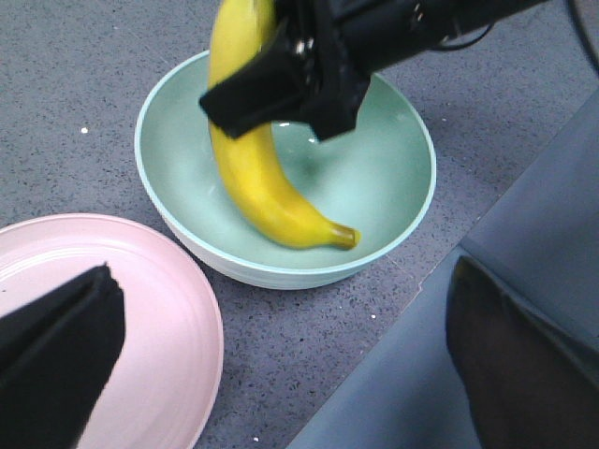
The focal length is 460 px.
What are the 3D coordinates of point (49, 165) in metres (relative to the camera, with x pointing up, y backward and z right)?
(0.031, -0.370, -0.201)

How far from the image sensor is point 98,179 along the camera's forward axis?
369mm

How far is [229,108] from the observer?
0.836ft

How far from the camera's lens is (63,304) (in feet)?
0.26

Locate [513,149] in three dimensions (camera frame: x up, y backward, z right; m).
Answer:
(0.055, -0.463, 0.213)

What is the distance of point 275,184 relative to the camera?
31.2 cm

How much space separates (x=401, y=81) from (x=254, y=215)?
266 mm

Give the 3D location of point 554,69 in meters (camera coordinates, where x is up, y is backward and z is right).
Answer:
(0.159, -0.549, 0.302)

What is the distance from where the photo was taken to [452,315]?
103mm

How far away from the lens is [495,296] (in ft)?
0.29

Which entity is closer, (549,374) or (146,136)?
(549,374)

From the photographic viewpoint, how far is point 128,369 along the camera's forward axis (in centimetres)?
29.0

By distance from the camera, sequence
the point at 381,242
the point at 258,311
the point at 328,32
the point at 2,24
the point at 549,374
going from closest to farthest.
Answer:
1. the point at 549,374
2. the point at 328,32
3. the point at 381,242
4. the point at 258,311
5. the point at 2,24

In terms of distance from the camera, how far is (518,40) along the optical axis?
57.2 cm

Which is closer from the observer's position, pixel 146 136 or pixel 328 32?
pixel 328 32

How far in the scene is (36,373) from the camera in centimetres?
6.9

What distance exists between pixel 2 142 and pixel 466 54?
482 millimetres

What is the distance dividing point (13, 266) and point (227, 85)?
0.647 feet

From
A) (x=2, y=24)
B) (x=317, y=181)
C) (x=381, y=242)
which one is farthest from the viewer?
(x=2, y=24)

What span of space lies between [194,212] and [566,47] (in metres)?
0.52

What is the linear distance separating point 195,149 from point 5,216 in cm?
14.6

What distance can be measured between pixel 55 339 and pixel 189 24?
0.48 metres
